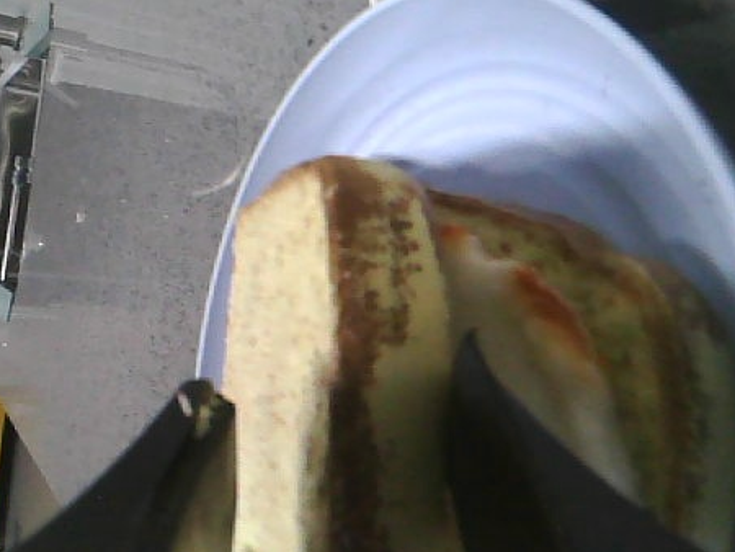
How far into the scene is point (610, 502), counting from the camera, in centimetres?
8.2 centimetres
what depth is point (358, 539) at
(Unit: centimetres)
10.4 centimetres
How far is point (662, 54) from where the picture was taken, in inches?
5.6 inches
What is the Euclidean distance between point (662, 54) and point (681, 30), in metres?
0.005 metres
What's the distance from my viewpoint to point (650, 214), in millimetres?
141 millimetres
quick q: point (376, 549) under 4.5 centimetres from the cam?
No
